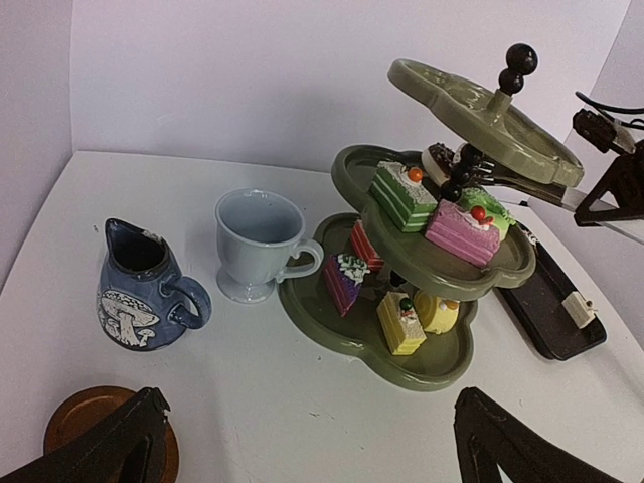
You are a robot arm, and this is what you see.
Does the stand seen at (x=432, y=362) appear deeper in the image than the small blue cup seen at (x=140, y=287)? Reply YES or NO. YES.
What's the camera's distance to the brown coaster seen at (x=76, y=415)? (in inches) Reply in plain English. In camera coordinates, the brown coaster seen at (x=76, y=415) has a depth of 7.9 inches.
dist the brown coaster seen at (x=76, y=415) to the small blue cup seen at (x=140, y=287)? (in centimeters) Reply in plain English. From the brown coaster seen at (x=76, y=415) to the small blue cup seen at (x=140, y=287) it is 12.1 centimeters.
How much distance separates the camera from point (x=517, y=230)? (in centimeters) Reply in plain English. The estimated depth of point (x=517, y=230) from the camera is 35.8 centimeters.
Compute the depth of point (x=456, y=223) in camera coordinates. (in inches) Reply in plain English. The range from the camera to point (x=456, y=223) is 11.2 inches.
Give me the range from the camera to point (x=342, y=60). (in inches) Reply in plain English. The z-distance from the camera to point (x=342, y=60) is 20.1 inches.
